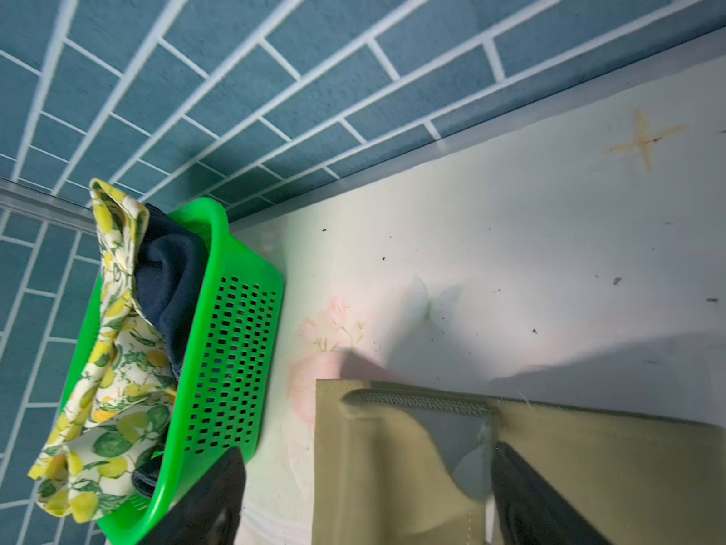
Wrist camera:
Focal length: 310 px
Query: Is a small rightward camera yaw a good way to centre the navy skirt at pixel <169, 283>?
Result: no
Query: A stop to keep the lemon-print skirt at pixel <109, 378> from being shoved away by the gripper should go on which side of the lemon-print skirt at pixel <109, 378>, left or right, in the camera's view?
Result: left
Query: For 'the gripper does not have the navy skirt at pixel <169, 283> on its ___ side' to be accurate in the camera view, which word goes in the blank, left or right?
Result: right
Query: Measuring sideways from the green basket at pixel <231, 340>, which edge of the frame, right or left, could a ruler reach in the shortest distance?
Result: left
